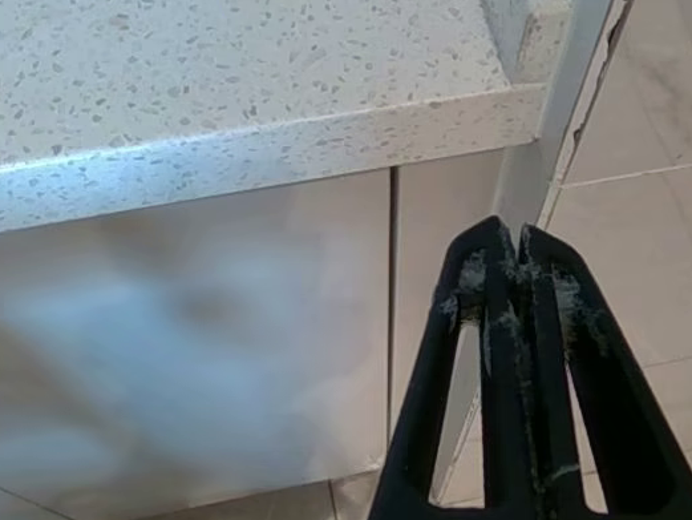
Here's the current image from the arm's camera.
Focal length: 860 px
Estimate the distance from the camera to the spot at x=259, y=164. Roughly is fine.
Approximately 32 centimetres.

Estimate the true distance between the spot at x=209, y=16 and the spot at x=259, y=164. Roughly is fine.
Approximately 6 centimetres.

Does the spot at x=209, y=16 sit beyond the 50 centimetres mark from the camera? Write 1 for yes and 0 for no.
0

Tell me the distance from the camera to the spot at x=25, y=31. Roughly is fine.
Approximately 32 centimetres.

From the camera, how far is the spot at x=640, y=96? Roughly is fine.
Approximately 29 centimetres.

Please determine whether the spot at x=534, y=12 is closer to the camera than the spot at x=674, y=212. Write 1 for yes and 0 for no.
1

